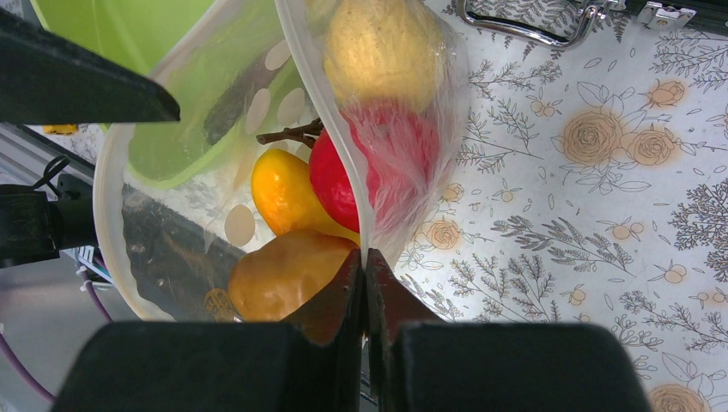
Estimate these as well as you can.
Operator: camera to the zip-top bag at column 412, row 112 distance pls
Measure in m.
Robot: 0.198 m or so.
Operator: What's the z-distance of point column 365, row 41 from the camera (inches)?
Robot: Point column 365, row 41 sits about 6.8 in away.
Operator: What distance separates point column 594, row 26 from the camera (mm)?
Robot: That's 283 mm.
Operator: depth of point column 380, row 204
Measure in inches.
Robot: 6.0 in from the camera.
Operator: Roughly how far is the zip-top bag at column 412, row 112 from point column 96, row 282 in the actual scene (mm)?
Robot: roughly 558 mm
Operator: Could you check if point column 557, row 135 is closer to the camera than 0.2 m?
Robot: no
